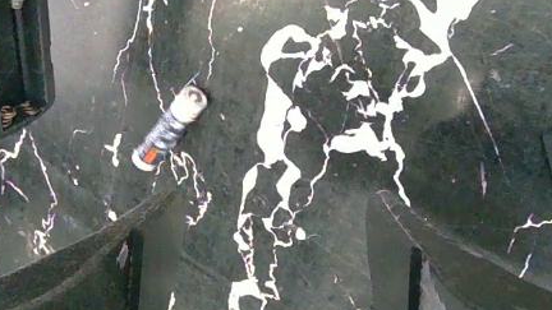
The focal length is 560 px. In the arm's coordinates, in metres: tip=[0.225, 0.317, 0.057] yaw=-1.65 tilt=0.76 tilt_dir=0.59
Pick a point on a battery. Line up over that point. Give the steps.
Battery: at (188, 106)
Going straight down, the gripper lands at: (339, 157)
Offset right in the picture ~ -0.059 m
Offset up in the picture ~ 0.010 m
Picture right, in the arm's axes = (cos(yaw), sin(yaw)) = (cos(-1.65), sin(-1.65)) = (-0.079, -0.997)
Picture up, in the arm's axes = (-sin(yaw), cos(yaw)) = (0.997, -0.079)
Move = offset right * picture right + offset up * picture up = -0.059 * (-0.079, -0.997) + 0.010 * (0.997, -0.079) = (0.015, 0.058) m
New position = tip + move = (0.225, 0.317) + (0.015, 0.058) = (0.240, 0.375) m
Length of the move = sqrt(0.015**2 + 0.058**2) = 0.060 m
Lined up before moving (within 0.02 m)? 0.060 >= 0.02, so no
